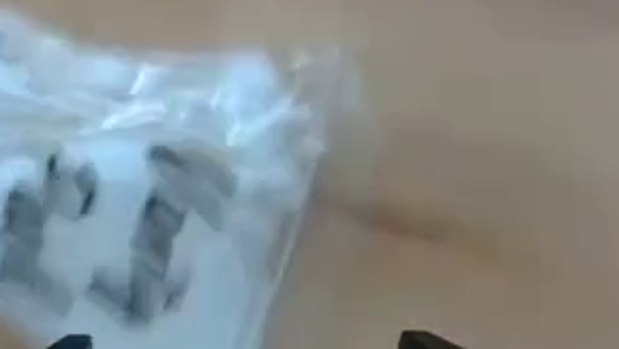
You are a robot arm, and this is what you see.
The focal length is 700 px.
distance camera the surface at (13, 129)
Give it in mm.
roughly 166 mm
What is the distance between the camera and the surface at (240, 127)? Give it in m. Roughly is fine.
roughly 0.16 m
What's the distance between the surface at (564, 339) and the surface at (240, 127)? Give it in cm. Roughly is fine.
roughly 9 cm
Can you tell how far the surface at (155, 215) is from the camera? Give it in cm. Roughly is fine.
roughly 17 cm
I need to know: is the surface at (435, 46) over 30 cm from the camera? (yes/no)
no
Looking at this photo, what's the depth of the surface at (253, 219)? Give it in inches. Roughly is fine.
roughly 7 in
